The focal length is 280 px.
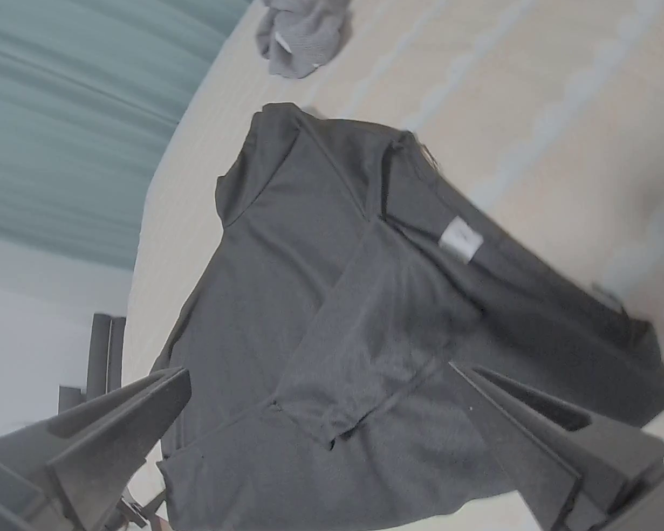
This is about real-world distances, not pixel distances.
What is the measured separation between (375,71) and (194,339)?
1.316ft

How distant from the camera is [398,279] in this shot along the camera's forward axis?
16.9 centimetres

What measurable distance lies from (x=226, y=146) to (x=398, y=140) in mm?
397

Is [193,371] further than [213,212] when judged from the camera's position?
No

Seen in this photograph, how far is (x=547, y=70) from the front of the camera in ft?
0.38

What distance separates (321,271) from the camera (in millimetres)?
216

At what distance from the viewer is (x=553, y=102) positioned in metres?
0.11

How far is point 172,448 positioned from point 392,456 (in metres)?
0.43

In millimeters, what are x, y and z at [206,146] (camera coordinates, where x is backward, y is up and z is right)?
(-580, 277, -295)

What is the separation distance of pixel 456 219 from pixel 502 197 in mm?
28

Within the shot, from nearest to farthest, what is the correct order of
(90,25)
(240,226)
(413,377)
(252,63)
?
(413,377) → (240,226) → (252,63) → (90,25)

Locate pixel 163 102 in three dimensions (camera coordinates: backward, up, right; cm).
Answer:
(-123.4, 89.6, -94.0)

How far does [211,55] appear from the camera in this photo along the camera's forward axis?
3.676 feet

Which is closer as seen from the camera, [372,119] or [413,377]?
[413,377]

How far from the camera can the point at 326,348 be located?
0.645ft

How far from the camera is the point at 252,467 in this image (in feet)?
0.76

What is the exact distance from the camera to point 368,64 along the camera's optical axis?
0.734ft

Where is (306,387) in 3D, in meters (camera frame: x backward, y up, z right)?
(-0.204, -0.093, -0.018)

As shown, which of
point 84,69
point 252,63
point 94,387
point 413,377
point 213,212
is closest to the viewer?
point 413,377

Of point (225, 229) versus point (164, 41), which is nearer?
point (225, 229)

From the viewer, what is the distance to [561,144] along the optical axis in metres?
0.11

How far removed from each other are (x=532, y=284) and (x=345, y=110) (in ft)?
0.69

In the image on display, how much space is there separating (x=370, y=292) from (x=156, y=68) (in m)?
1.66
